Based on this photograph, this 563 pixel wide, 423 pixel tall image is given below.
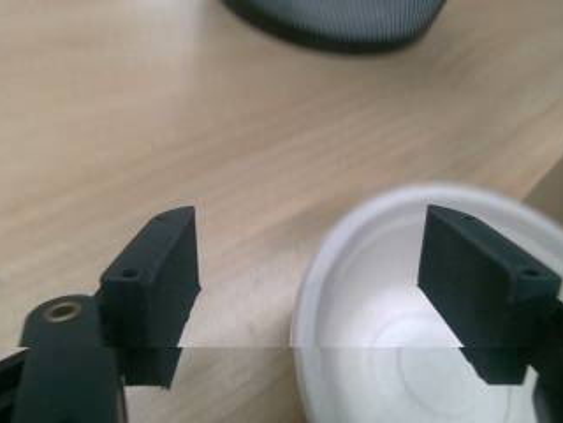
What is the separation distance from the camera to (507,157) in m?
0.25

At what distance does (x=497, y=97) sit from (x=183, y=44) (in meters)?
0.23

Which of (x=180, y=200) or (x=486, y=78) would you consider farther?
(x=486, y=78)

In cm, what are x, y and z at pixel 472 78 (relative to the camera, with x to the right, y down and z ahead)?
(14.6, -10.2, 29.4)

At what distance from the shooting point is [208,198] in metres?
0.19

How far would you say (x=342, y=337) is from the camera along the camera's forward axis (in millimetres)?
160

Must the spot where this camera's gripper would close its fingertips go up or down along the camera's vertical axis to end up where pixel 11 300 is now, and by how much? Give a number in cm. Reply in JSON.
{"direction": "down", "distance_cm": 2.9}

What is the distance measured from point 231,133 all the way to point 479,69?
0.704ft

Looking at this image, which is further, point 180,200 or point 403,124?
point 403,124

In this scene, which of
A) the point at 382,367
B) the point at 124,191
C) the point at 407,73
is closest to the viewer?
the point at 382,367

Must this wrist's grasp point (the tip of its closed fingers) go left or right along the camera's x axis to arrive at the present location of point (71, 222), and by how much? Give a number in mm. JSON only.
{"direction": "left", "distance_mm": 102}

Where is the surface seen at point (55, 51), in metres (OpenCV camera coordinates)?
(-0.138, -0.098, 0.227)

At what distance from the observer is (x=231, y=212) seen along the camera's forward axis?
0.19m

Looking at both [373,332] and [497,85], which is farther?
[497,85]

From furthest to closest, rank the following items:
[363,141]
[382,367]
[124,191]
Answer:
[363,141]
[124,191]
[382,367]

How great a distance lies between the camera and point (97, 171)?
0.19 m

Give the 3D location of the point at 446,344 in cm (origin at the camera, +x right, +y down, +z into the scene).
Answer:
(7.3, 5.9, 17.1)

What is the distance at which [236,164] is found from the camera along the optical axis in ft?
0.67

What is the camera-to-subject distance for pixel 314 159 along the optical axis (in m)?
0.22

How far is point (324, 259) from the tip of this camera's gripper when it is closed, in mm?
25

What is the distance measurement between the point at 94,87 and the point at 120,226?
0.317 feet

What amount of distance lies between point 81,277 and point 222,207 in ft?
0.23

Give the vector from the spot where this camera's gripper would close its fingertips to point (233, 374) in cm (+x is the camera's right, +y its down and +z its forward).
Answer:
(-2.6, 5.7, 3.6)

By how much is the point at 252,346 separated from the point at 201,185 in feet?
0.27

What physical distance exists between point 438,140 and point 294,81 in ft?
0.33

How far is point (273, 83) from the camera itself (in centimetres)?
24.7

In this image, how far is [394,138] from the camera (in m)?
0.24
